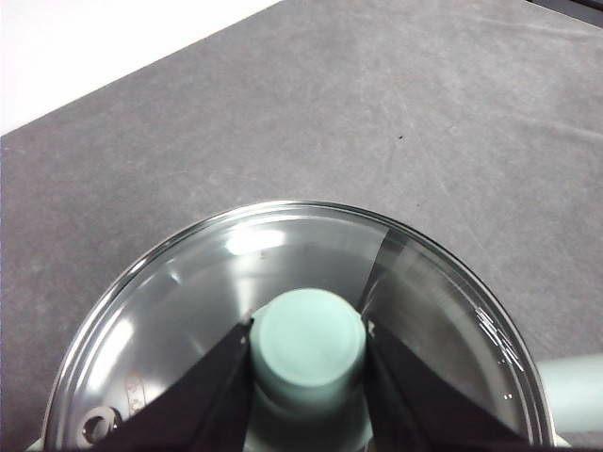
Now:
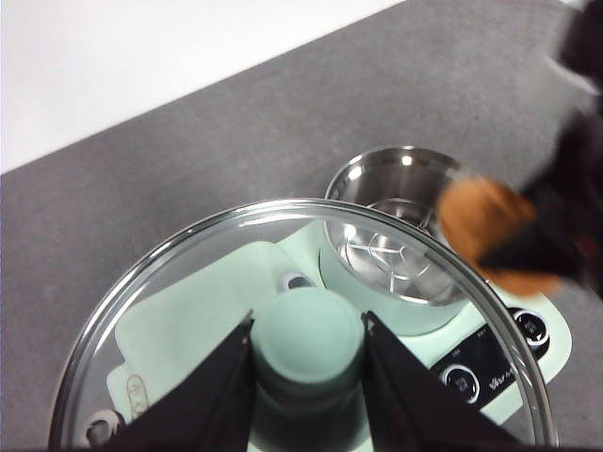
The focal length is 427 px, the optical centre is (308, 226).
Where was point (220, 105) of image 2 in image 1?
[5, 171]
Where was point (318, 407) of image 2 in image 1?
on the gripper
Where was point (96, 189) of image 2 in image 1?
out of view
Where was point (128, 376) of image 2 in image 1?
moved
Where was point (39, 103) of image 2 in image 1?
out of view
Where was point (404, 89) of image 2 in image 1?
[295, 111]
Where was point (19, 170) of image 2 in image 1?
out of view
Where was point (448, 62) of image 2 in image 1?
[351, 69]
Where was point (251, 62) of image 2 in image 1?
[62, 99]
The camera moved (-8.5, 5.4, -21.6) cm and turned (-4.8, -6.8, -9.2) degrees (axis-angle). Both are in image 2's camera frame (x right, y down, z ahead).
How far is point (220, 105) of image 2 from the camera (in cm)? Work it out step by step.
Match in image 1: (5, 171)
Lens distortion: small
Corrected for the turn = (5, 171) rotated by (4.8, 6.8, 9.2) degrees = (85, 98)
Parallax in x = 85 - 220 = -135 px
Pixels from centre = 85 - 308 = -223 px
Depth = (focal length × move right - pixels from centre × move ahead) / parallax = (427 × (-8.5) - (-223) × (-21.6)) / (-135) = (-3629.5 - 4816.8) / (-135) = -8446.3 / (-135) = 62.6 cm
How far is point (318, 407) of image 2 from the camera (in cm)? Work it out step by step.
Match in image 1: it moves with the camera, so can't triangulate
Depth ≈ 10.4 cm
